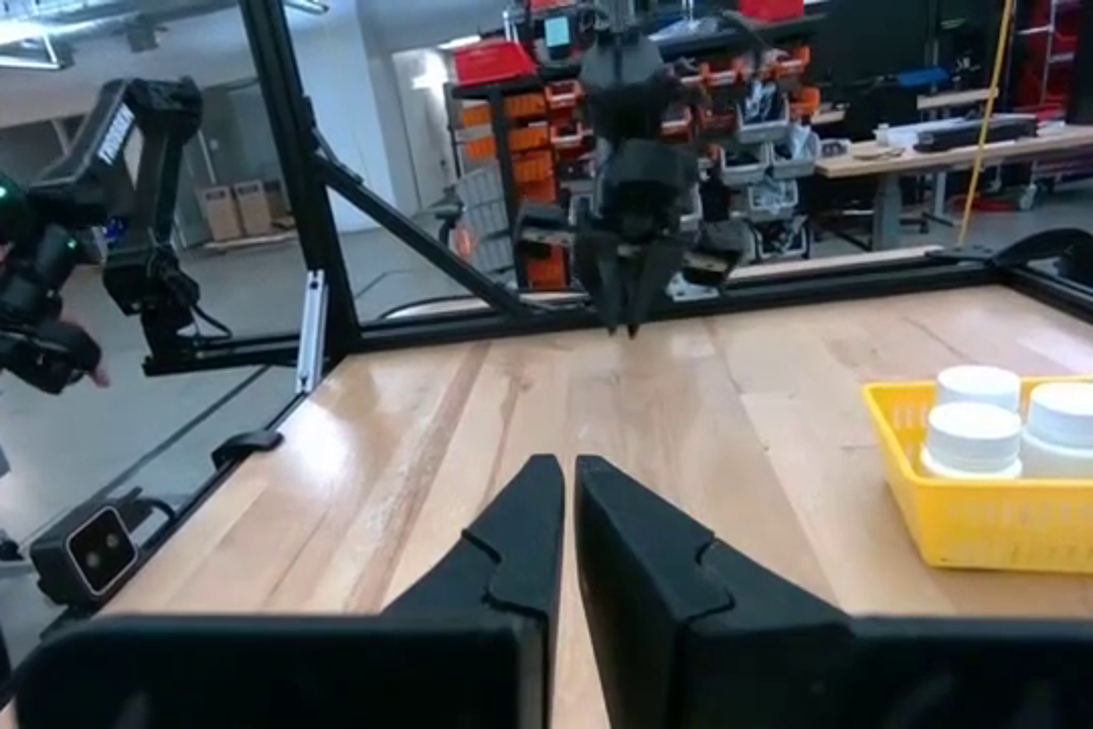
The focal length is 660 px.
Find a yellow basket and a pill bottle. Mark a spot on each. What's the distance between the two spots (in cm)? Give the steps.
Yellow basket: at (1029, 525), depth ≈ 29.6 cm
Pill bottle: at (974, 428), depth ≈ 30.4 cm
Offset in the image plane ≈ 4.8 cm
Depth offset = 30.4 - 29.6 = 0.8 cm
Total distance = √(offset in the image plane² + depth offset²) = √(4.8² + 0.8²) = 4.9 cm
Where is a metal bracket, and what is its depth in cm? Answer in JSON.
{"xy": [314, 294], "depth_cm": 75.9}
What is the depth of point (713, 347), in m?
0.64
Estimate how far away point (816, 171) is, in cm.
221.4
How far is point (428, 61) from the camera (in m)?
4.46
